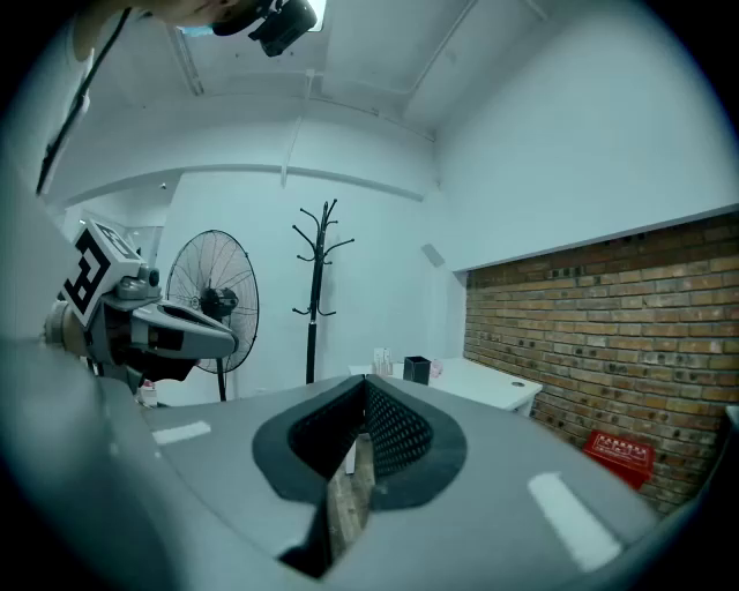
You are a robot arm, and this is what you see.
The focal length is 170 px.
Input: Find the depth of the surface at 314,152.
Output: Looking through the camera, the surface at 314,152 is about 1.212 metres away.
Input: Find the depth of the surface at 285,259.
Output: Looking through the camera, the surface at 285,259 is about 1.164 metres away.
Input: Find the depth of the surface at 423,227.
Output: Looking through the camera, the surface at 423,227 is about 1.480 metres away.
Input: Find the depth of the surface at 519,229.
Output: Looking through the camera, the surface at 519,229 is about 0.790 metres away.
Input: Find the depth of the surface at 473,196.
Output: Looking through the camera, the surface at 473,196 is about 1.112 metres away.
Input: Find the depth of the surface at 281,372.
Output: Looking through the camera, the surface at 281,372 is about 1.092 metres away.
